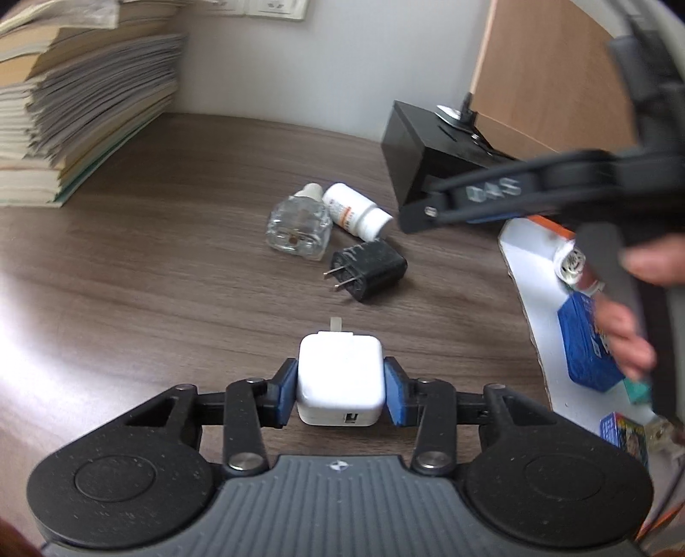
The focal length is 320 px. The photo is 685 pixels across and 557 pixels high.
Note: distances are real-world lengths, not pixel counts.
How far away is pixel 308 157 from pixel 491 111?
22.9 cm

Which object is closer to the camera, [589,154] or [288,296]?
[589,154]

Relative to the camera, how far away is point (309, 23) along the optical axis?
0.329m

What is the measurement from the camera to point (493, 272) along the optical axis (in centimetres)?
28.9

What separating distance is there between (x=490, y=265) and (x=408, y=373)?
171mm

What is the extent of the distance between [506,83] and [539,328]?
11.07 inches

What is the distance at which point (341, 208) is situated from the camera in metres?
0.254

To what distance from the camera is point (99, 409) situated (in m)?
0.124

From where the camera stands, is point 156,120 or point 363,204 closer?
point 363,204

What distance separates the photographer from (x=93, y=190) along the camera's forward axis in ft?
0.776

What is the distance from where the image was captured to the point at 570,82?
267mm

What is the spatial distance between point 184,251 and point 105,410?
0.128 metres

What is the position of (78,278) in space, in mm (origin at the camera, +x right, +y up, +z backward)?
(-189, 11, -171)

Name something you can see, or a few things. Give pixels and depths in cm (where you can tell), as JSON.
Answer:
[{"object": "dark wood-grain desk", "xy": [150, 279], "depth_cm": 18.9}, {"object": "white pill bottle", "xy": [356, 212], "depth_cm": 25.0}, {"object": "white charger", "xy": [340, 378], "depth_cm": 13.6}, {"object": "clear glass bottle", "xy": [299, 226]}, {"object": "black plug adapter", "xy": [370, 270], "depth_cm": 21.3}]

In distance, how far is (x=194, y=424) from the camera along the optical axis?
0.081 m

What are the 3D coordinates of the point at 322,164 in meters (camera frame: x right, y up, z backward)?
(-0.023, 0.152, -0.355)

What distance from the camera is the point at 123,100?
0.254 m

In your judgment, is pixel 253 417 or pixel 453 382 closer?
pixel 253 417
